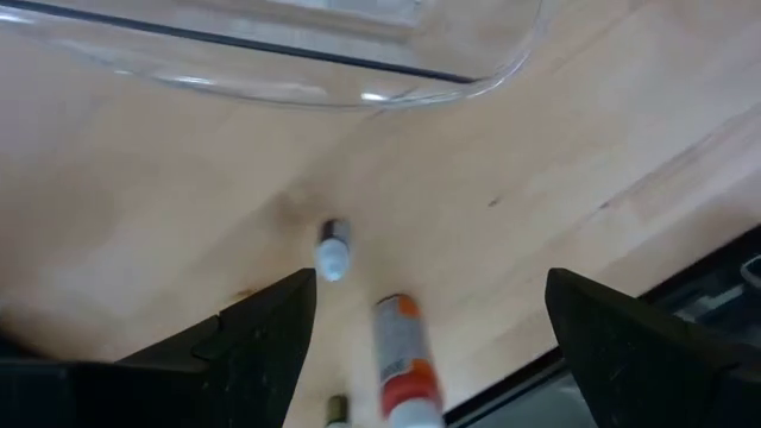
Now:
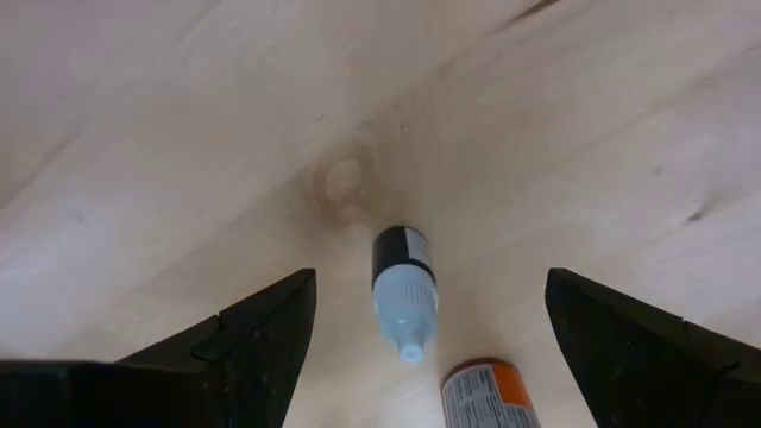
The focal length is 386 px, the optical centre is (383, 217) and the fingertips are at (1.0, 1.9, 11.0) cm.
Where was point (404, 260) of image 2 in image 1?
[331, 236]
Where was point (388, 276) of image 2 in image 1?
[323, 243]
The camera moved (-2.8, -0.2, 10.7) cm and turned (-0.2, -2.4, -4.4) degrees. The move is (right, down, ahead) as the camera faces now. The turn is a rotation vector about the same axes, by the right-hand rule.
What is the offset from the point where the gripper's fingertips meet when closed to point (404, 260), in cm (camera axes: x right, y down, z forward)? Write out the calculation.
Match in image 1: (331, 236)
Lens distortion: small
With the camera's turn undone = (331, 236) rotated by (0.2, 2.4, 4.4) degrees = (346, 231)
Disparity in x = 346 - 404 = -58 px
Pixels from centre = 346 - 383 = -37 px
Depth = (focal length · move right - pixels from centre · move ahead) / disparity = (386 · (-2.8) - (-37) · 10.7) / (-58) = (-1080.8 - (-395.9)) / (-58) = -684.9 / (-58) = 11.8 cm
Right of the camera = (x - centre x) · depth / focal length = (404 - 383) · 11.8 / 386 = 0.6 cm
Down from the camera = (y - centre y) · depth / focal length = (260 - 217) · 11.8 / 386 = 1.3 cm
Offset = (right, down, depth) - fingertips = (0.6, 1.3, 11.8) - (1.0, 1.9, 11.0) = (-0.4, -0.6, 0.8) cm
Is that point where the fingertips would close? maybe
